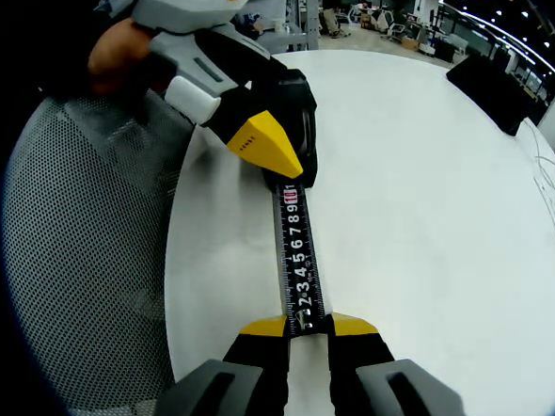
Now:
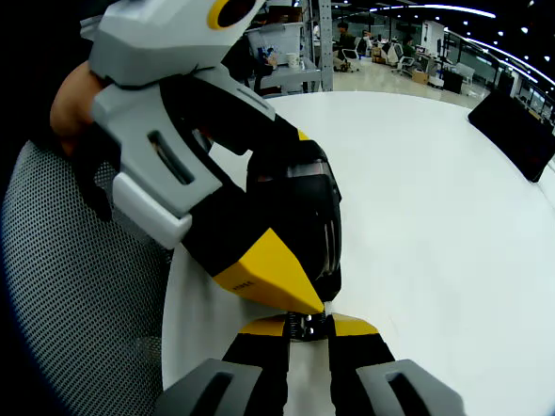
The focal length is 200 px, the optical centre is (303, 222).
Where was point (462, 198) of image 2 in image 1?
[429, 130]
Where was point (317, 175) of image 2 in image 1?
[299, 84]
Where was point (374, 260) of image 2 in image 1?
[348, 163]
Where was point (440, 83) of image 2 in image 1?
[431, 51]
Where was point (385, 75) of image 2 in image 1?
[373, 41]
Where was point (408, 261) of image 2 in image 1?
[377, 165]
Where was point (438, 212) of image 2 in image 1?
[405, 136]
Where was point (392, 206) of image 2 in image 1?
[363, 129]
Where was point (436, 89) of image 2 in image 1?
[426, 56]
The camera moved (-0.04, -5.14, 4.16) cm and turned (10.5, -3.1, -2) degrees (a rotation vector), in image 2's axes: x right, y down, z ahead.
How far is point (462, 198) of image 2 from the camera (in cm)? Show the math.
In image 1: (429, 130)
Lens distortion: too large to triangulate
Depth by eye ≈ 17.9 cm
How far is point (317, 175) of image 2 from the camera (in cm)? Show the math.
In image 1: (299, 84)
Lens distortion: too large to triangulate
Depth by eye ≈ 8.9 cm
